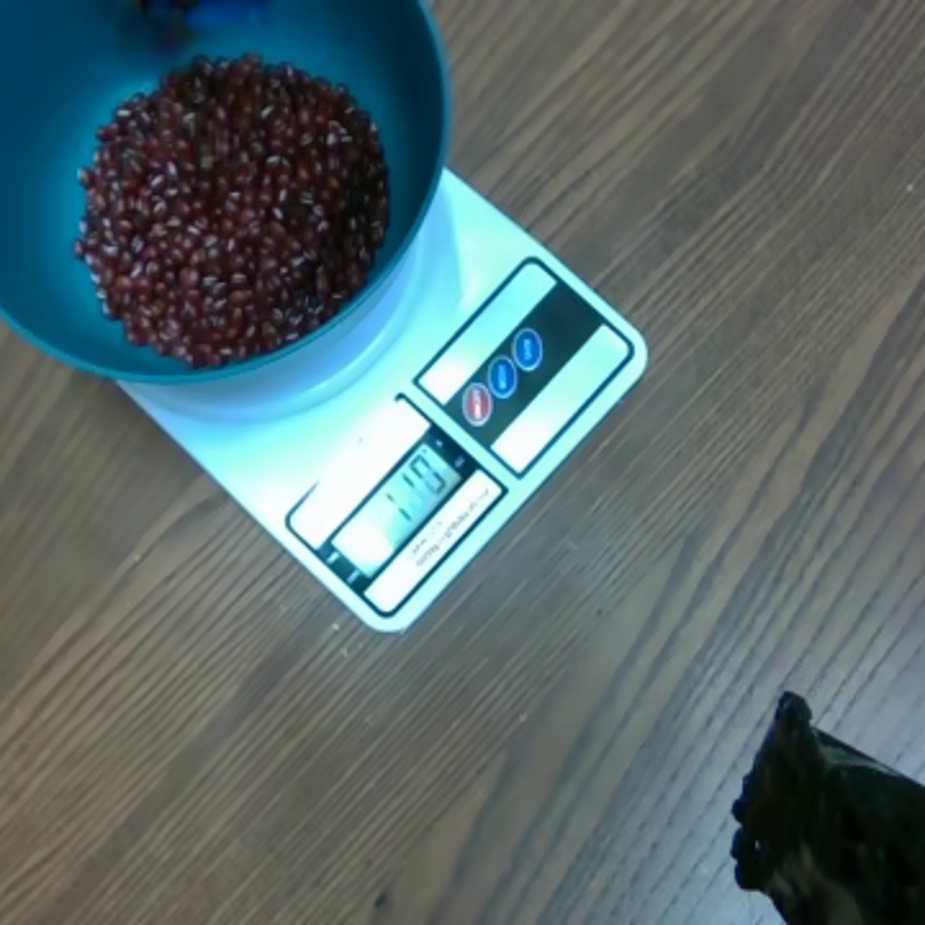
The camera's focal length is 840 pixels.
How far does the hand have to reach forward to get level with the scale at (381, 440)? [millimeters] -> Approximately 222 mm.
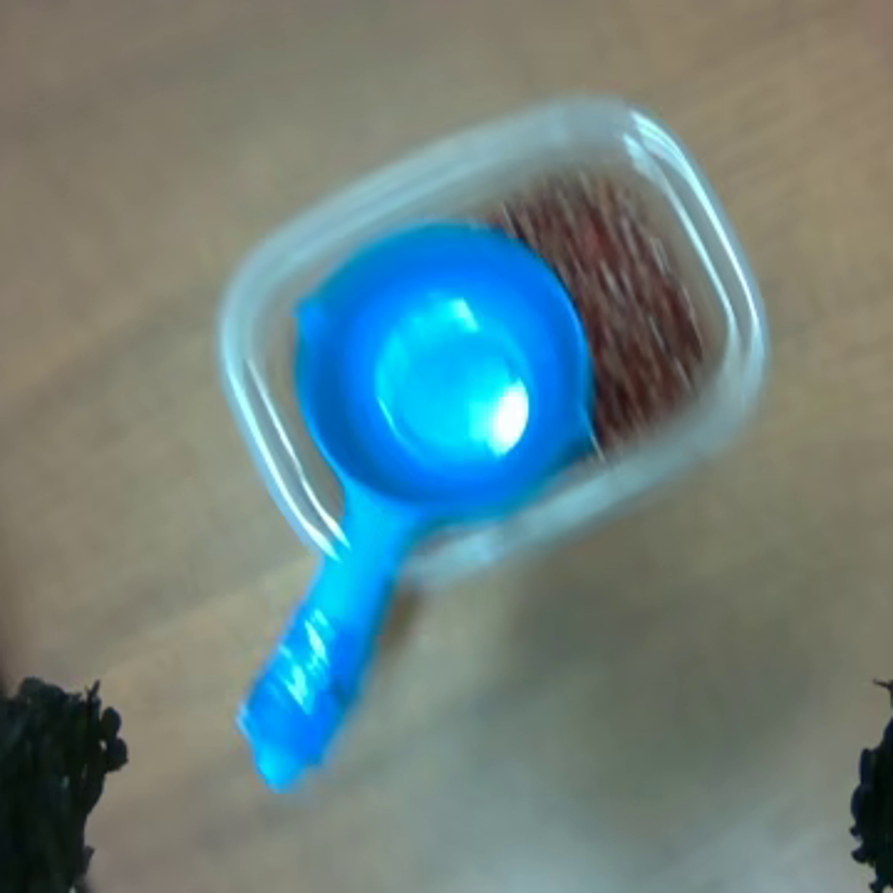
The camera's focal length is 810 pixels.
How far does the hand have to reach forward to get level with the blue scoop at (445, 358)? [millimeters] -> Approximately 197 mm.
